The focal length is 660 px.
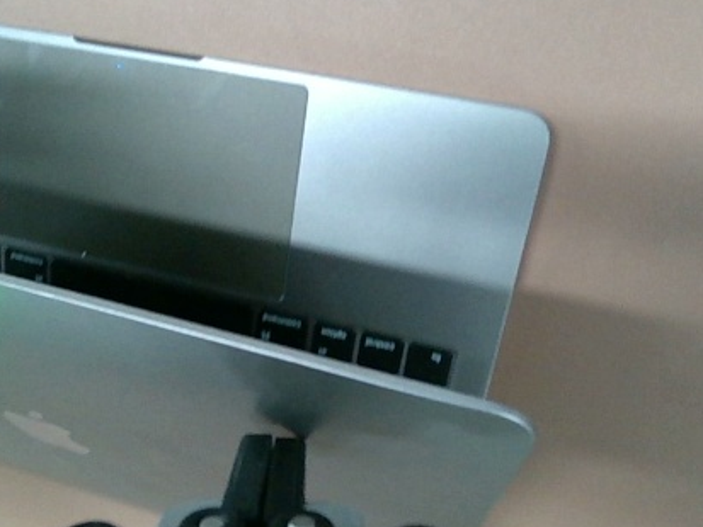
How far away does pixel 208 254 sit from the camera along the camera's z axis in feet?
0.857

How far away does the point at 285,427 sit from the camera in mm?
174

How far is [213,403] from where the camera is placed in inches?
6.99

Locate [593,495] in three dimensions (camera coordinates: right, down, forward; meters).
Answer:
(0.096, 0.093, 0.271)

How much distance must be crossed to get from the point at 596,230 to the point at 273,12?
0.457ft

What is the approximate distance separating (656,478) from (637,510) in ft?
0.054

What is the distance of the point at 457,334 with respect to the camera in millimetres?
251

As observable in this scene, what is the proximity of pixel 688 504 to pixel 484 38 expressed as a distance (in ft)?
0.638

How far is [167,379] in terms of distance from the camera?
178 mm

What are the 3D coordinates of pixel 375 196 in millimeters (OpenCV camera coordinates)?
(8, -25, 240)

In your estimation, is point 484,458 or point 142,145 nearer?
point 484,458

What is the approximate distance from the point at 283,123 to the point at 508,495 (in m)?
0.177

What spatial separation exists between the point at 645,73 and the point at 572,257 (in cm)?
6.7

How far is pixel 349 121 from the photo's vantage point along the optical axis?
233 millimetres

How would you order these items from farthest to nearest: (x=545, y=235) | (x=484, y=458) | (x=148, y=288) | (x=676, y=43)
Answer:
(x=148, y=288) > (x=545, y=235) > (x=676, y=43) > (x=484, y=458)

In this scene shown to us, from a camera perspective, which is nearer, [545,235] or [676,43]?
[676,43]

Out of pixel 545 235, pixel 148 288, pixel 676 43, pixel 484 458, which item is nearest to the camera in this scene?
pixel 484 458

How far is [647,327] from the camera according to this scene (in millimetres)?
244

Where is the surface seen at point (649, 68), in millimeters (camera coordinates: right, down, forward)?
(97, -64, 216)

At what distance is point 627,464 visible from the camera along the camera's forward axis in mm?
264

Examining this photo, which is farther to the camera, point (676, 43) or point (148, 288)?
point (148, 288)

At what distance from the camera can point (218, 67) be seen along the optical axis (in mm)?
237

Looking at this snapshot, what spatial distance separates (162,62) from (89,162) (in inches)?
2.08
